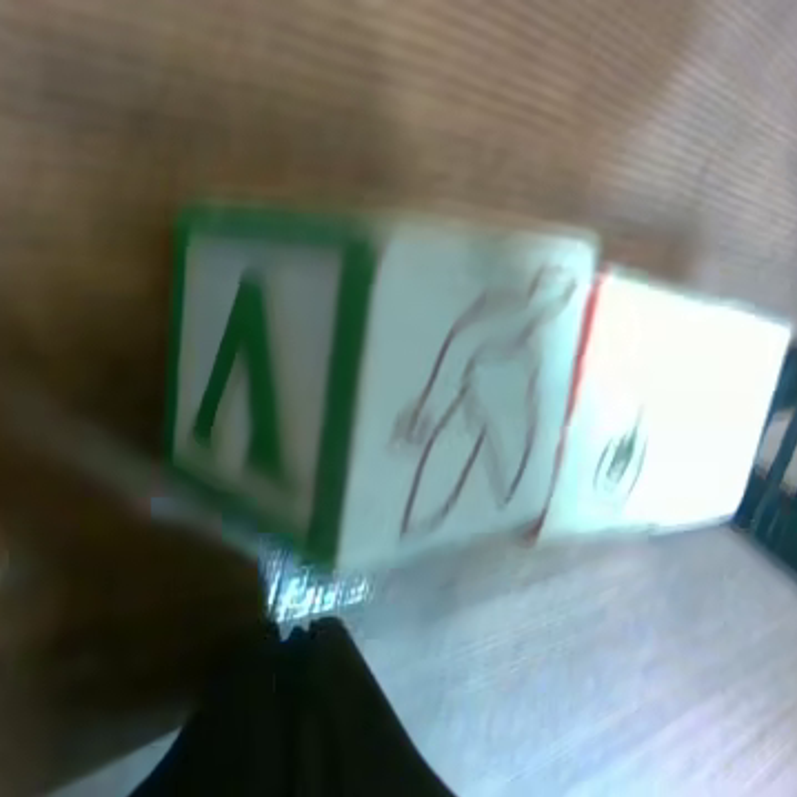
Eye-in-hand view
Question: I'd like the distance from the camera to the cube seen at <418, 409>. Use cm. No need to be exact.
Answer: Roughly 6 cm.

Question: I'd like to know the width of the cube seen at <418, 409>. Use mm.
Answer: Approximately 28 mm.

